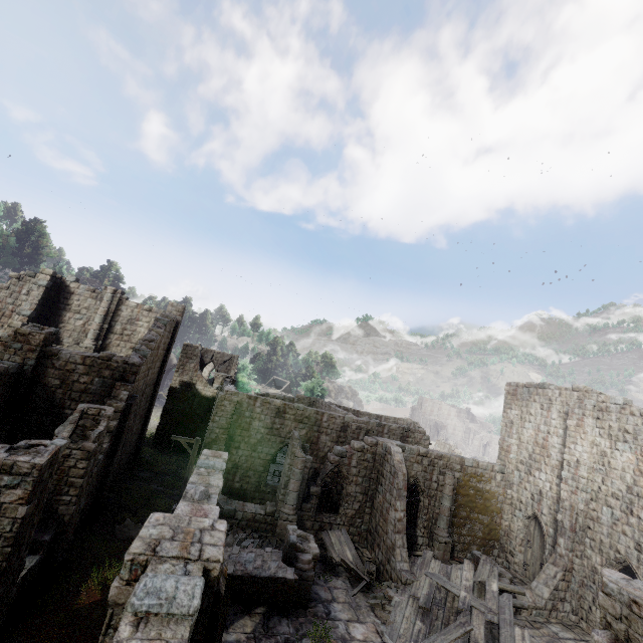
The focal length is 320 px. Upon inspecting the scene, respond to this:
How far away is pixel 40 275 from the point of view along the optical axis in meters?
24.1

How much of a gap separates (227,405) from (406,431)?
1378 cm

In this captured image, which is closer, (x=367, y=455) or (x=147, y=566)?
(x=147, y=566)

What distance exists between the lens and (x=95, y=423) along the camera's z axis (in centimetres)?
1348

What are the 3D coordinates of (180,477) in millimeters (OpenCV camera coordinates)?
(-10812, 11966, 24625)

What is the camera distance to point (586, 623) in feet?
52.6

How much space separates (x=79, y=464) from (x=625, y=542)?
2457 cm

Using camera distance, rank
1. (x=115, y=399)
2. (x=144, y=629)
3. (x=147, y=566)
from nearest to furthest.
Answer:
1. (x=144, y=629)
2. (x=147, y=566)
3. (x=115, y=399)

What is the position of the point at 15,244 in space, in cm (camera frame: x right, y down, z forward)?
(-4529, -1138, 4759)

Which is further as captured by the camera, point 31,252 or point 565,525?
point 31,252

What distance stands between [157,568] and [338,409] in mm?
24274

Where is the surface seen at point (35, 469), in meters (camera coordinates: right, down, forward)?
(-7.31, 3.79, 8.23)

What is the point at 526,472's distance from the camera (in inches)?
837

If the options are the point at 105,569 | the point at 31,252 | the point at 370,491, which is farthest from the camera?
the point at 31,252

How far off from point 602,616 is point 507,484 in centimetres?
1661

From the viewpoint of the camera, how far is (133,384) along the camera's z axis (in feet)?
59.1

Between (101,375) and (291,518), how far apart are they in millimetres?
13136

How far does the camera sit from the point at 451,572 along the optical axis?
15.3 m

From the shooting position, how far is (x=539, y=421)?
21.3 m

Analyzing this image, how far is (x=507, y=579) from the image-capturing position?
1559 cm

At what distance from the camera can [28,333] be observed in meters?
16.5

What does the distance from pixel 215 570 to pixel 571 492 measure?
2124cm

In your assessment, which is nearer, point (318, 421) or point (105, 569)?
point (105, 569)
